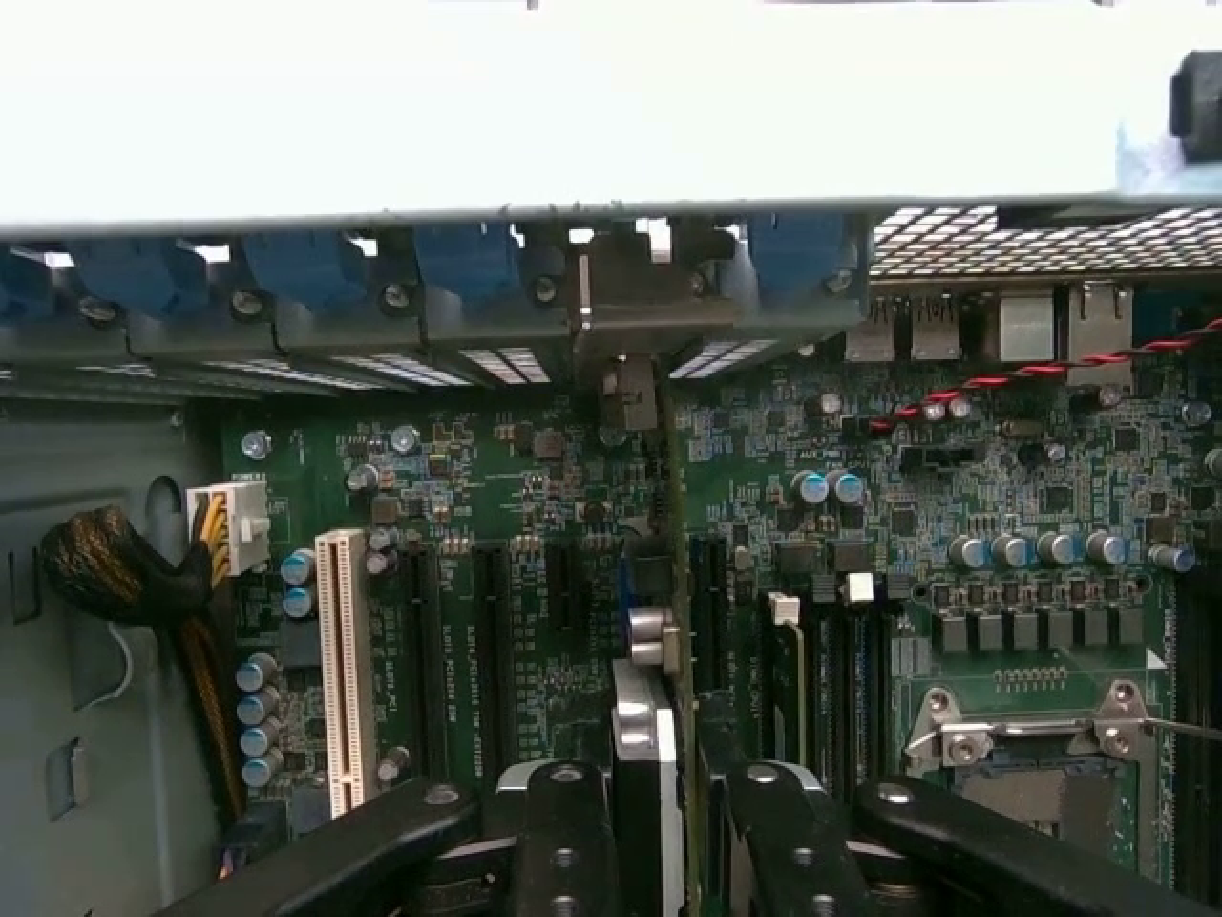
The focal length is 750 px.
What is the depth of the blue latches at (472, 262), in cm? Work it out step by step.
Physical size ≈ 1.2 cm
Endpoints: (419, 264), (518, 261)
Size in the image = √((518 − 419)² + (264 − 261)²) = 99 px
Distance = focal length × physical size / size in the image = 750 × 1.2 / 99 = 9.1 cm
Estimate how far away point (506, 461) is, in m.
0.214
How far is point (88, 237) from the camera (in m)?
0.064
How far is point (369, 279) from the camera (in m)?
0.100
